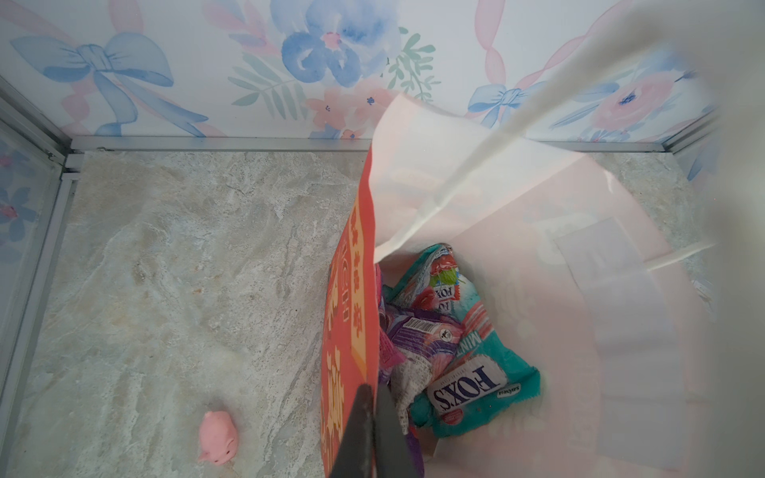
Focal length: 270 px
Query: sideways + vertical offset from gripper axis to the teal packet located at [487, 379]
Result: Right 9.4 cm, then down 10.6 cm.
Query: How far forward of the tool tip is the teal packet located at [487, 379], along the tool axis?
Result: 9.0 cm.
